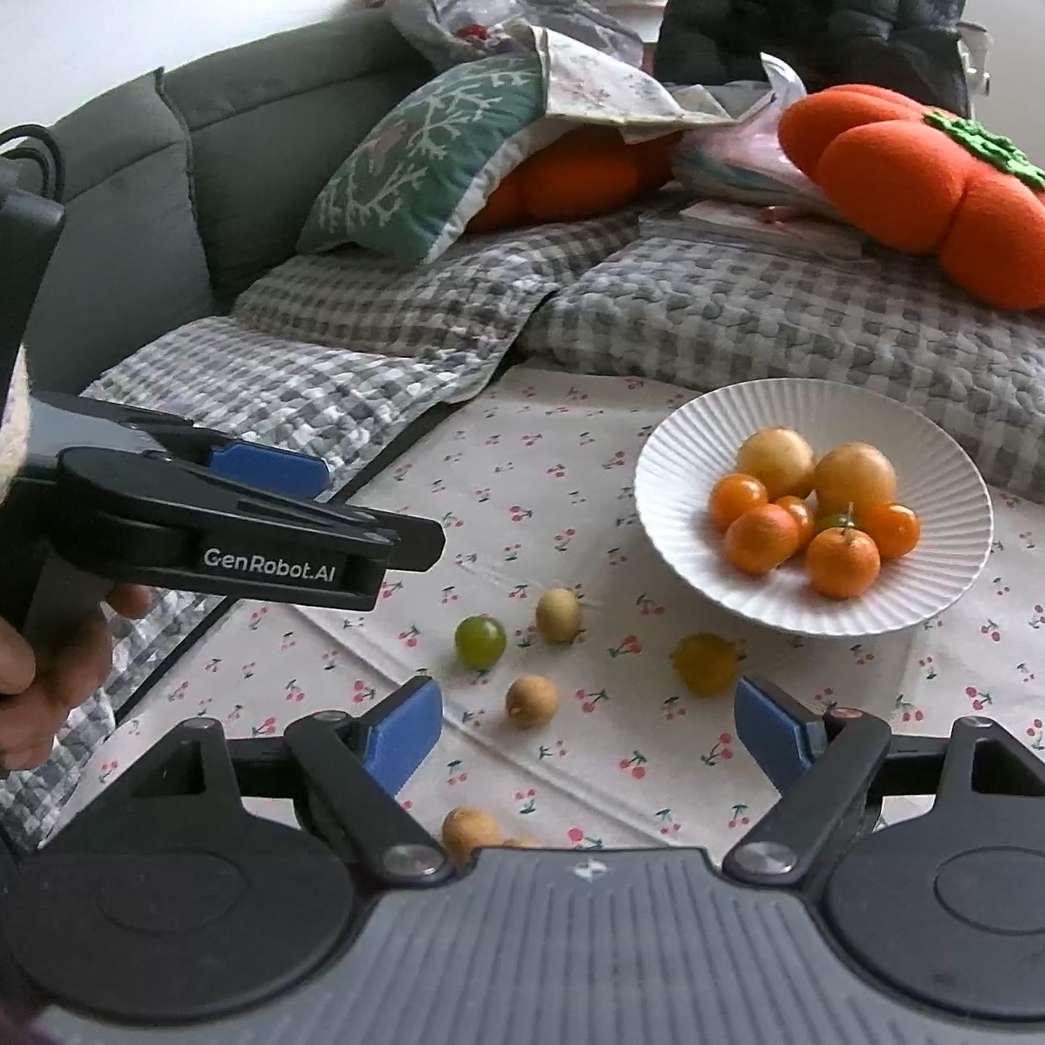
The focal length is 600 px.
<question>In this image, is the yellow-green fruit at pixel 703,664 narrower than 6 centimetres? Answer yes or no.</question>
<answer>yes</answer>
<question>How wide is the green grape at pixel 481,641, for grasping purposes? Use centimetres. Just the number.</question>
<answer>2.8</answer>
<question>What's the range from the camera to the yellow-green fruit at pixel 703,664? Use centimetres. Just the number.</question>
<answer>28.0</answer>
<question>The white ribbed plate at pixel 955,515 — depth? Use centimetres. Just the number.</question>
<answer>29.7</answer>
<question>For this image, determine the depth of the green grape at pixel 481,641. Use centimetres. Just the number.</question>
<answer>30.7</answer>
